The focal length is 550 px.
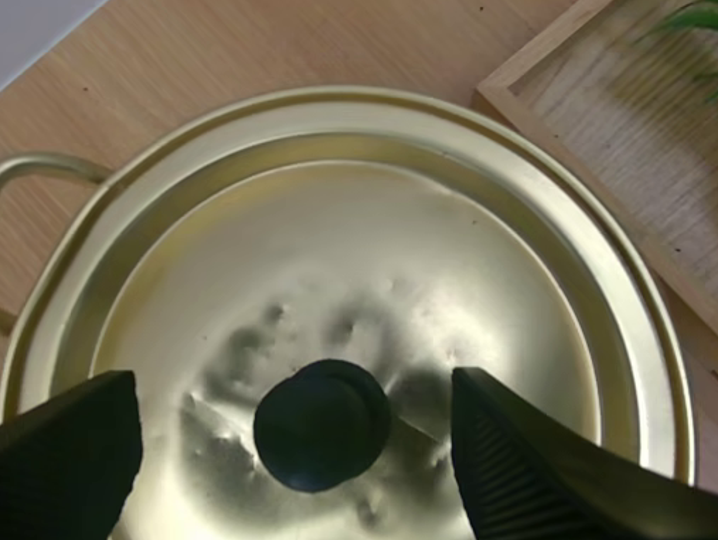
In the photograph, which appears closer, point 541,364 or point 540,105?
point 541,364

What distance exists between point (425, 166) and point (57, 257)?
0.101 meters

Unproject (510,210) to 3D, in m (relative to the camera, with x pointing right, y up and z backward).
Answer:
(0.039, 0.015, -0.142)

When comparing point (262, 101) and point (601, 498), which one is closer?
point (601, 498)

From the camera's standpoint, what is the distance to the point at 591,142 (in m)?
0.202

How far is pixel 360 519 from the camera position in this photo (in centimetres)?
13.1

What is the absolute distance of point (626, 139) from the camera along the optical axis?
0.201 m

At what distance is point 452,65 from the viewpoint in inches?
8.66

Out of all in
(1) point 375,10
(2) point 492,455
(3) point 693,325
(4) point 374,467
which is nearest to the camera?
(2) point 492,455

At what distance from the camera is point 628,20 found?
206 millimetres

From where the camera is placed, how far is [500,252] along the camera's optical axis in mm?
141

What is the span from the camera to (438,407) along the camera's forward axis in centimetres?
13.2

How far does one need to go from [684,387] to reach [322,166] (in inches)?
4.12

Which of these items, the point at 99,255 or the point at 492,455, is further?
the point at 99,255

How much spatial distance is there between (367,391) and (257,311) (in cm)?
3.6

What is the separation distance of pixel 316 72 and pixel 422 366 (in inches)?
5.64

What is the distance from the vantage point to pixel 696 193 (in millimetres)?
197

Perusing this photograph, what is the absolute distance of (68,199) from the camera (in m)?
0.228

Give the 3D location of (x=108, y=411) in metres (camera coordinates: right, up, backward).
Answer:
(-0.047, -0.027, -0.104)

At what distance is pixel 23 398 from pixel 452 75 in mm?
185

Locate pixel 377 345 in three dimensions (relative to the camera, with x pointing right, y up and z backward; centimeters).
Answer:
(0.4, -1.8, -13.4)

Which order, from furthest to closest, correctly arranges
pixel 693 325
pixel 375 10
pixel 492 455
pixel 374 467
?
pixel 375 10
pixel 693 325
pixel 374 467
pixel 492 455
